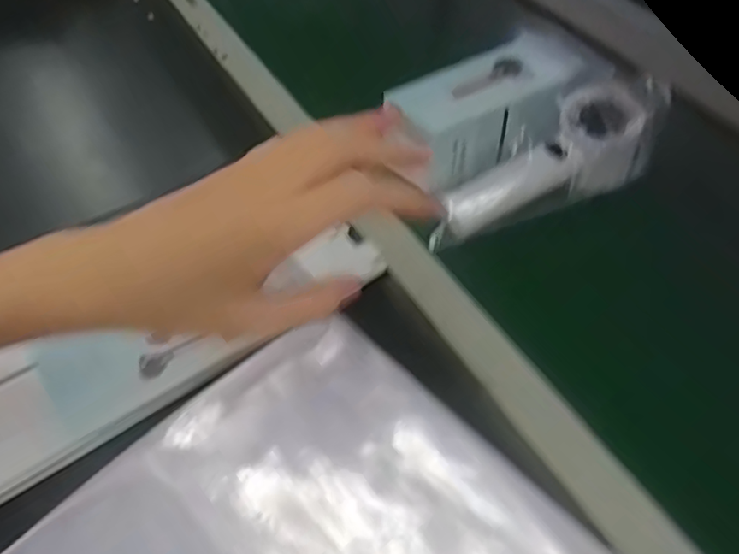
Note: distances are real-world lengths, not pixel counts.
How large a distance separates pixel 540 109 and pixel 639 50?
0.434 metres

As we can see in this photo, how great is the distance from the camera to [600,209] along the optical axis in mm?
535

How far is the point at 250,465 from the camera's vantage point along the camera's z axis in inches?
11.86

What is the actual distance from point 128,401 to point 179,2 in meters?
0.446

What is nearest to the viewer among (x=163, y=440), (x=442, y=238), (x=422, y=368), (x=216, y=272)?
(x=216, y=272)

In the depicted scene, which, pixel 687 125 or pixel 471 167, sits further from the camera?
pixel 687 125

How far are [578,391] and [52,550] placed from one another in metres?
0.413

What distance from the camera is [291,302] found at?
27.1 cm

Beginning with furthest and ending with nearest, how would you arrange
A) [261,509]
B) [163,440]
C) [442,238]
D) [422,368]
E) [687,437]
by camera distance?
[687,437] → [442,238] → [422,368] → [163,440] → [261,509]

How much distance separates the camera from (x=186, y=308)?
0.250 meters

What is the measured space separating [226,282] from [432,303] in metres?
0.179

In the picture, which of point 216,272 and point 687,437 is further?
point 687,437

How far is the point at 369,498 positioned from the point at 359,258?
15.9 cm

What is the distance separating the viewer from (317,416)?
325mm

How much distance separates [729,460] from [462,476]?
28.6 centimetres

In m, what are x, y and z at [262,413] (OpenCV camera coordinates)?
(-0.058, 0.074, 0.324)

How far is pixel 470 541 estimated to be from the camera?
0.906ft

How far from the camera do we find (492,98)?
0.440 m

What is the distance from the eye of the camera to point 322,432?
318 mm

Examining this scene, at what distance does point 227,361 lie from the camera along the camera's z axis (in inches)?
13.85

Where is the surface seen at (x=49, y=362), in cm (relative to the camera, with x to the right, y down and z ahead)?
(-18.7, 5.0, 34.9)

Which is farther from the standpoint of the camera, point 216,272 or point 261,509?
point 261,509

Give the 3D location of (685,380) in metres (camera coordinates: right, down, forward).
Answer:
(0.265, 0.087, 0.503)
